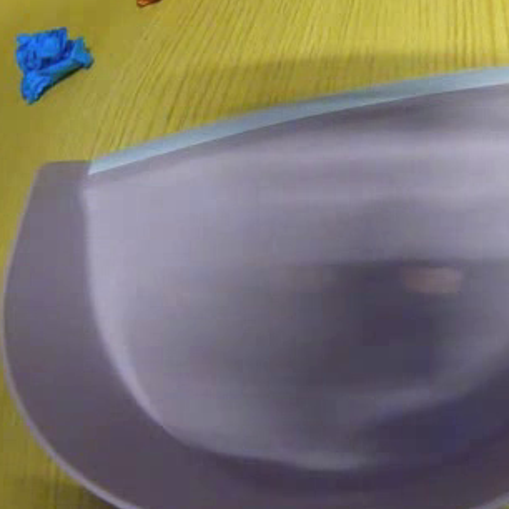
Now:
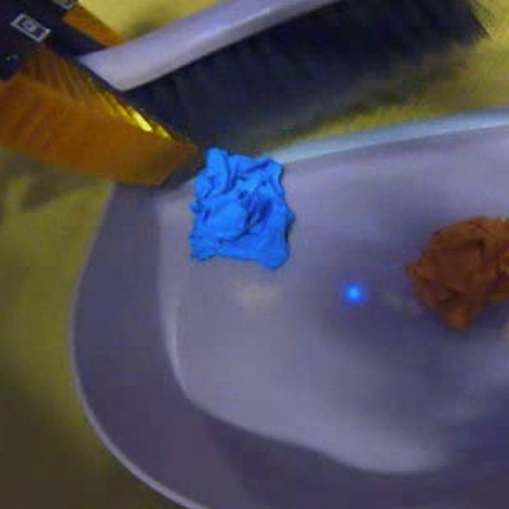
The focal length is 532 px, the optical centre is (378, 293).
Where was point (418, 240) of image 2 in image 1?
moved
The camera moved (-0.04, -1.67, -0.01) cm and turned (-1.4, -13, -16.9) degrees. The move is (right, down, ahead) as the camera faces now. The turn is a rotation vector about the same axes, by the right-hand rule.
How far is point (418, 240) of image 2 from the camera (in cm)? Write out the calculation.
In image 1: it moved, so can't triangulate
Depth ≈ 17.9 cm
